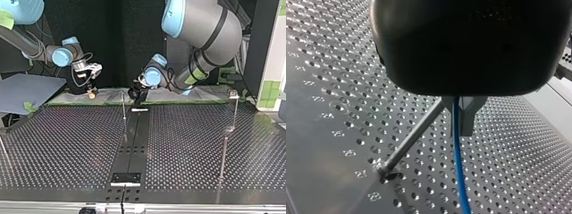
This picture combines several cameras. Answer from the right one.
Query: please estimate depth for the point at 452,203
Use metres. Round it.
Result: Approx. 0.24 m.
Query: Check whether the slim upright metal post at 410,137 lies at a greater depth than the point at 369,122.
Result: No.
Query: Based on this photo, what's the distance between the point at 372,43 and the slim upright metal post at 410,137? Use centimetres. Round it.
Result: Approx. 24 cm.
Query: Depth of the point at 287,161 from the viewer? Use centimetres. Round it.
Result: Approx. 17 cm.
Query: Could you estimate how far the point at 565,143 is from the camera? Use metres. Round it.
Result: Approx. 0.66 m.
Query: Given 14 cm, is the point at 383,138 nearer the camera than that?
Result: No.
